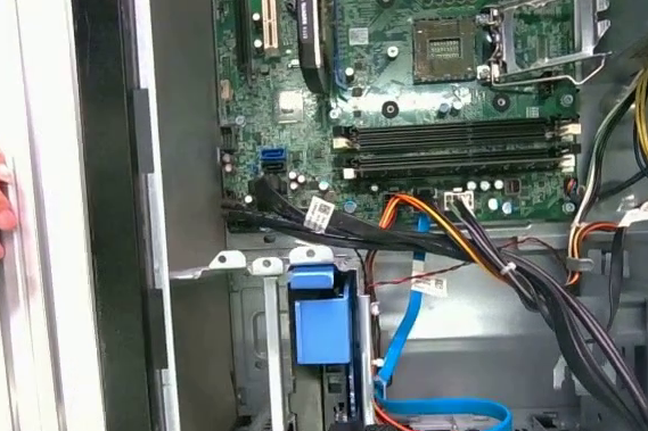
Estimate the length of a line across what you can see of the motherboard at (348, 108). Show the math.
True size ≈ 24.7 cm
Edges: (219, 108), (577, 108)
Size in pixels = 577 - 219 = 358 px
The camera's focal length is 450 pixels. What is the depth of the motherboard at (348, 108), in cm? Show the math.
Distance = focal length * true size / size in pixels = 450 * 24.7 / 358 = 31.0 cm
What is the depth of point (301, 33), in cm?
24.5
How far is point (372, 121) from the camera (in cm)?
31.4
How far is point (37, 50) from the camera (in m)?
0.347
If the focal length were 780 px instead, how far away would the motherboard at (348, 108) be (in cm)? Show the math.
Distance = focal length * true size / size in pixels = 780 * 24.7 / 358 = 53.8 cm
